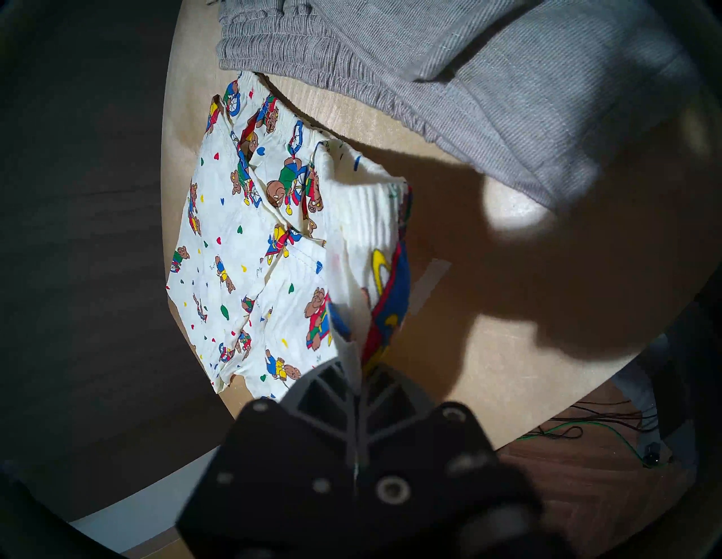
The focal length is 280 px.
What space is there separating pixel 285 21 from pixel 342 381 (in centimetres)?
22.4

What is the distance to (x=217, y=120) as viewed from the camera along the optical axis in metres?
0.25

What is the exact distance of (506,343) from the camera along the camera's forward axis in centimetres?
14.3

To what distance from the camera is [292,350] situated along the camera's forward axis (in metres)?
0.26

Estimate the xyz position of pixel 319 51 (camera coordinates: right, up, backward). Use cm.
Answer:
(-2.2, 13.5, -14.7)

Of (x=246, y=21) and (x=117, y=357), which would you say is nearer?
(x=246, y=21)

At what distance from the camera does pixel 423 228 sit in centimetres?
15.7

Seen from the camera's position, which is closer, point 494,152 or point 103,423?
point 494,152

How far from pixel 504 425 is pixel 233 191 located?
0.29m

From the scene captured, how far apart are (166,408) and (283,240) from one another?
83.41 inches

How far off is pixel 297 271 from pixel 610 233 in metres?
0.20

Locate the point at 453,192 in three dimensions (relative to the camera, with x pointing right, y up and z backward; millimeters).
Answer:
(50, 45, -140)

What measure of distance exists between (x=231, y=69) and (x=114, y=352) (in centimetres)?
149.5

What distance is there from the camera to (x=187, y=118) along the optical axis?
0.32 meters

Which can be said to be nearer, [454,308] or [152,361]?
[454,308]

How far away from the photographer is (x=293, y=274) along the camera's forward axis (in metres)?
0.23

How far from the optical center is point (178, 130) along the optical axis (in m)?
0.35

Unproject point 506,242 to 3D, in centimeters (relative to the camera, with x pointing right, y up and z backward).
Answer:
(7.4, 1.7, -13.0)

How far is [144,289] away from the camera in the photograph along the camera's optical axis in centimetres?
108.2

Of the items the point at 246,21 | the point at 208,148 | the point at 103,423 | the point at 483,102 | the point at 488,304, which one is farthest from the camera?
the point at 103,423

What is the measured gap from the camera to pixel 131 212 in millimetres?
867

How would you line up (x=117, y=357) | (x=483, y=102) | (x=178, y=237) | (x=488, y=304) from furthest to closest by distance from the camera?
(x=117, y=357) → (x=178, y=237) → (x=488, y=304) → (x=483, y=102)

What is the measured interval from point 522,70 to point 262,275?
0.25 meters
